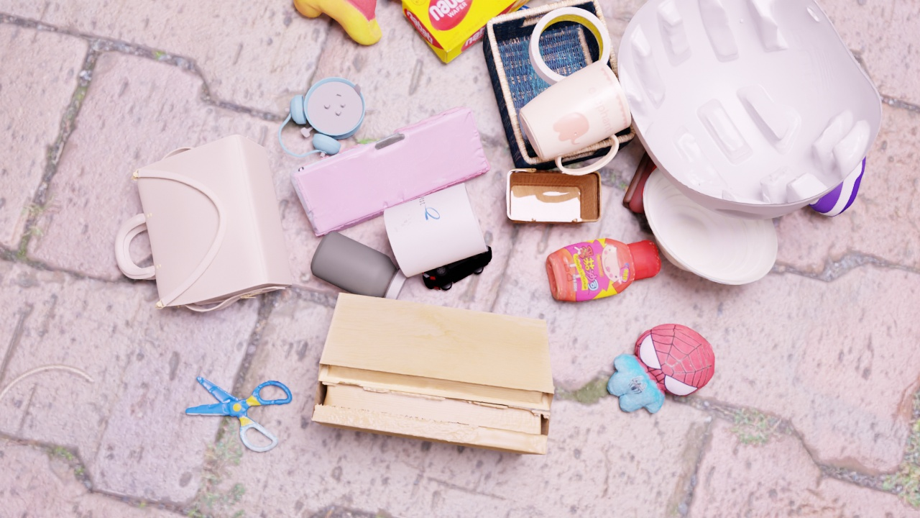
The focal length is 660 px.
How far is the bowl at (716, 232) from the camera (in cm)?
80.1
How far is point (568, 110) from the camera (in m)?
0.701
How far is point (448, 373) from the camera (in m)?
0.667
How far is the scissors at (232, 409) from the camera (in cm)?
79.1
